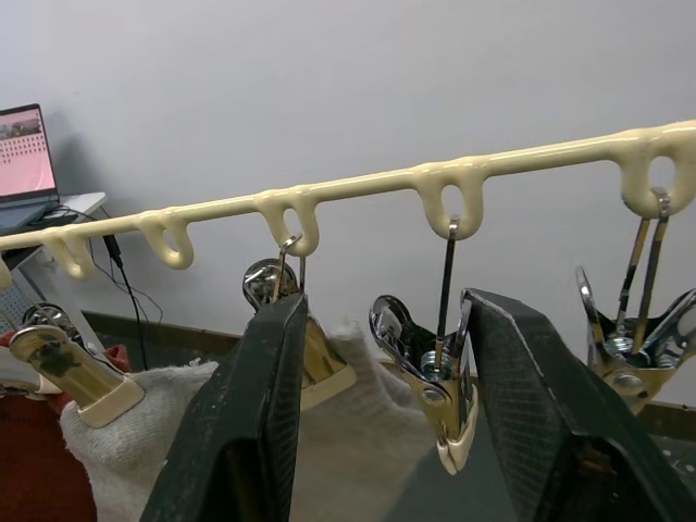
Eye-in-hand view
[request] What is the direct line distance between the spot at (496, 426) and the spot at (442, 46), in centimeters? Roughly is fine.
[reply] 70
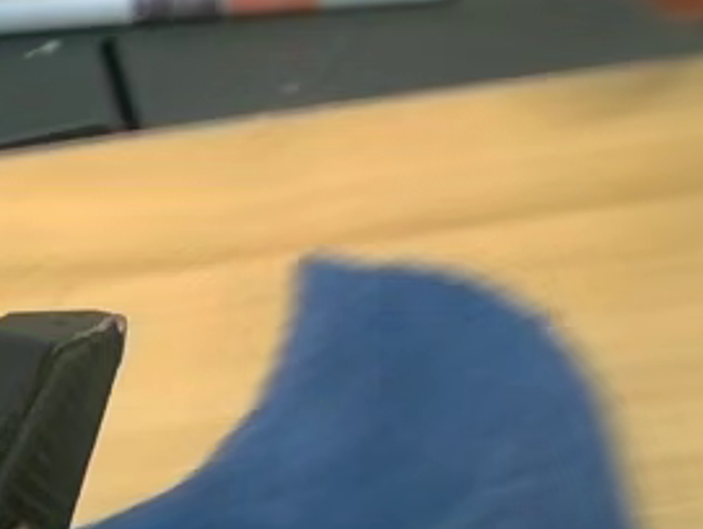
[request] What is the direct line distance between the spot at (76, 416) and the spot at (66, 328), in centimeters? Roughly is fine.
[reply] 1
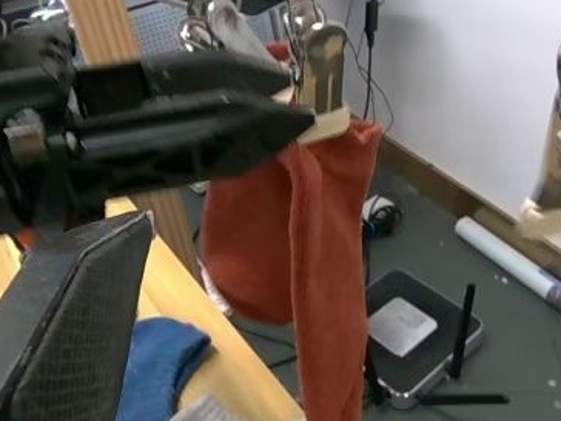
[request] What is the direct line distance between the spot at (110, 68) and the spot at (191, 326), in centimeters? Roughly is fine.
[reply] 22
